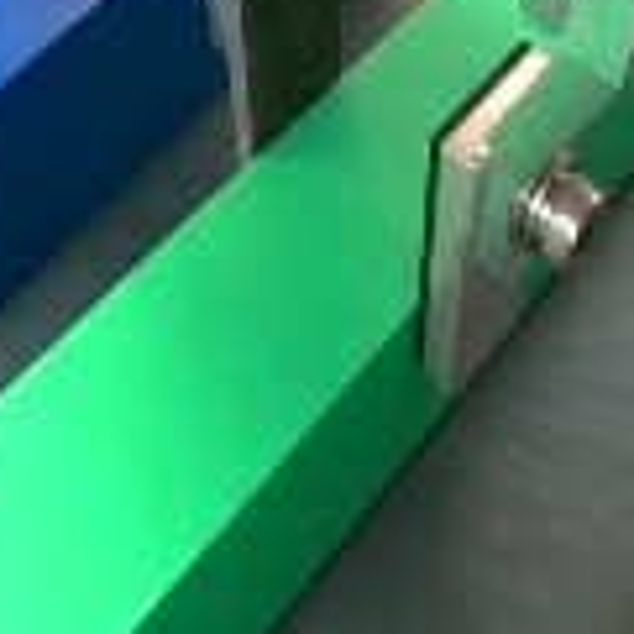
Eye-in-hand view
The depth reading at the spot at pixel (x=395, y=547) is 15.4 cm.
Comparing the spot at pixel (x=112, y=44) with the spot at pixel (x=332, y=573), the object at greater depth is the spot at pixel (x=112, y=44).
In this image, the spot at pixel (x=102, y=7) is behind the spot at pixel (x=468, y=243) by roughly 4.6 cm.
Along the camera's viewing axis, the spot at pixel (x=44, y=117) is 17.3 cm out.
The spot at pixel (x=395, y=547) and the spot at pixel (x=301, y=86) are 7.1 cm apart.
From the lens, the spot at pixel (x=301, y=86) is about 16.8 cm away.
